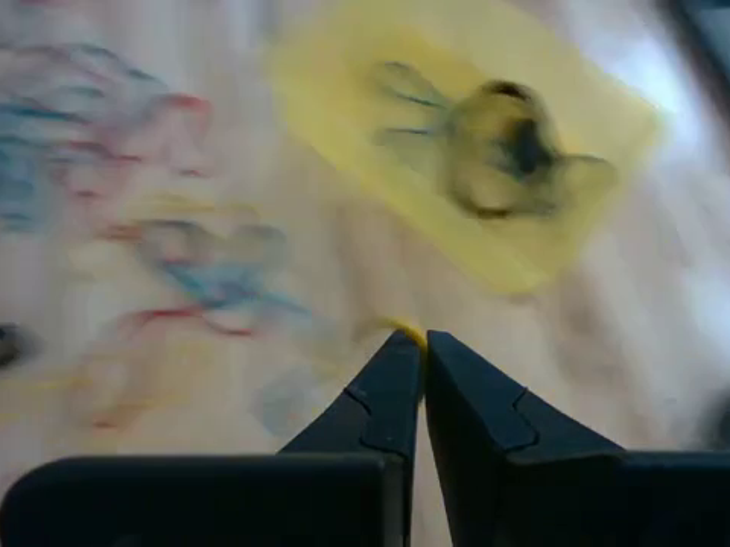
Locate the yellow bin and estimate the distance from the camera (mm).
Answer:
[339, 91], 416 mm

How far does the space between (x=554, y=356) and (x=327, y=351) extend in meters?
0.161

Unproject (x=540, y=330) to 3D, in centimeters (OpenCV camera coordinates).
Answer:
(12.8, 4.1, 35.5)

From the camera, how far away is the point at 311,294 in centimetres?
34.9

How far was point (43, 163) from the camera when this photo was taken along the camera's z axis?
1.205ft

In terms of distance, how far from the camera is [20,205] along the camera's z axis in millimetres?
353

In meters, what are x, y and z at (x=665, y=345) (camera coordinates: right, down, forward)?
(0.225, 0.054, 0.360)

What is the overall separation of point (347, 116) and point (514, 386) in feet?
1.190

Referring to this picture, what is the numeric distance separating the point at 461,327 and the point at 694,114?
1.057ft

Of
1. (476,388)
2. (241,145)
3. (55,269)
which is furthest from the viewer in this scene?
(241,145)

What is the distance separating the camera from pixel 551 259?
0.376m

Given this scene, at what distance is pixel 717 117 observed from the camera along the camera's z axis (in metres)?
0.451

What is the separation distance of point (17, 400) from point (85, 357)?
0.142ft

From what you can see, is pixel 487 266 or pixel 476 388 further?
pixel 487 266

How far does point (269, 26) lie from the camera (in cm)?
43.8

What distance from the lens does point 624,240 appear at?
1.282 feet

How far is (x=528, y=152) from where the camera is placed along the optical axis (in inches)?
15.43

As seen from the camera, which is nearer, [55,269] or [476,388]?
[476,388]
